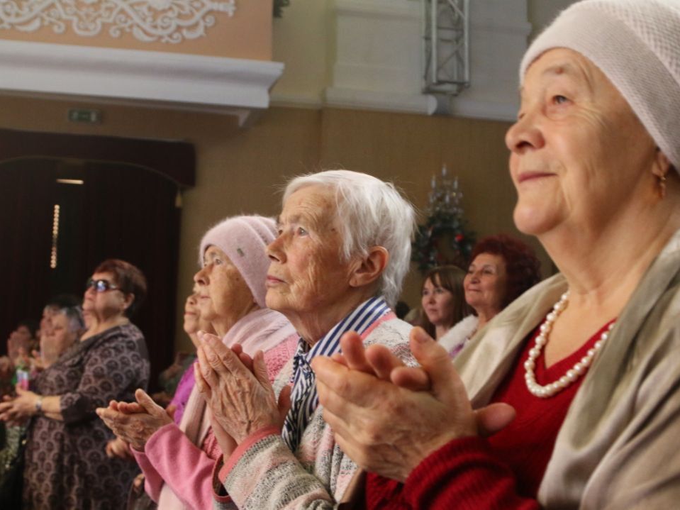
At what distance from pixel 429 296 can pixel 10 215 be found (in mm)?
4981

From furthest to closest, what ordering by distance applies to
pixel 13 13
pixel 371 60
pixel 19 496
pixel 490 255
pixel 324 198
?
pixel 371 60 → pixel 13 13 → pixel 19 496 → pixel 490 255 → pixel 324 198

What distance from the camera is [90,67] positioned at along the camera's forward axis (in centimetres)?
772

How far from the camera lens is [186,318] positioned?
137 inches

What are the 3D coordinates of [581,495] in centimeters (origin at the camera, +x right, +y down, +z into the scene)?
(27, 27, 101)

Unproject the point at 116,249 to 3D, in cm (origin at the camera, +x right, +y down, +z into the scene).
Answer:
(-208, -5, 834)

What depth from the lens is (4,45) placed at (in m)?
7.43

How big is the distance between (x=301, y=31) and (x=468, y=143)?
202 cm

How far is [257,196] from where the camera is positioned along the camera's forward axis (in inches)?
344

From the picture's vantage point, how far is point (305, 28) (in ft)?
29.5

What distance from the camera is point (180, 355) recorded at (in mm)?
5753

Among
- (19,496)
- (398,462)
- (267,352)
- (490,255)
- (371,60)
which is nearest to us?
(398,462)

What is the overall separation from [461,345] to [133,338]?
1614mm

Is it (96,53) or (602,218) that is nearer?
(602,218)

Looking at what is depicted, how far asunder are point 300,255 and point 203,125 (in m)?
6.99

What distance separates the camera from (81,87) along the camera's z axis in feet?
25.3

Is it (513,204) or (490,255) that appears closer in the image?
(490,255)

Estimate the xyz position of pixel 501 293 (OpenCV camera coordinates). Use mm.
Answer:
(682, 162, 3780)

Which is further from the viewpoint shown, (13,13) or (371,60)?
(371,60)

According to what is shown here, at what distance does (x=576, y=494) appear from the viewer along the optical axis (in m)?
1.01

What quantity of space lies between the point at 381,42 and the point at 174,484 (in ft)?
24.3

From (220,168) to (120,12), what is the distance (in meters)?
1.71

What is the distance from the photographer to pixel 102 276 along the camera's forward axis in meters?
4.57
